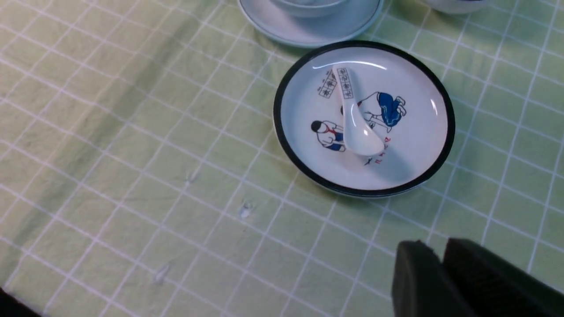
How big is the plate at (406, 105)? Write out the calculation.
Real span ≈ 18.9 cm
Opposite edges: (273, 112), (454, 125)
Span in pixels = √((454 - 273)² + (125 - 112)²) = 181 px
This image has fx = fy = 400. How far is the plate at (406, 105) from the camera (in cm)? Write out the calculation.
Depth = focal length · real span / span in pixels = 400 · 18.9 / 181 = 41.8 cm
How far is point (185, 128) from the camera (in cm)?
43.6
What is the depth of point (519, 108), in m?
0.450
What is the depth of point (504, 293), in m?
0.082
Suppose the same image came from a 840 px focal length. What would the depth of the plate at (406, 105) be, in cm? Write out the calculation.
Depth = focal length · real span / span in pixels = 840 · 18.9 / 181 = 87.7 cm
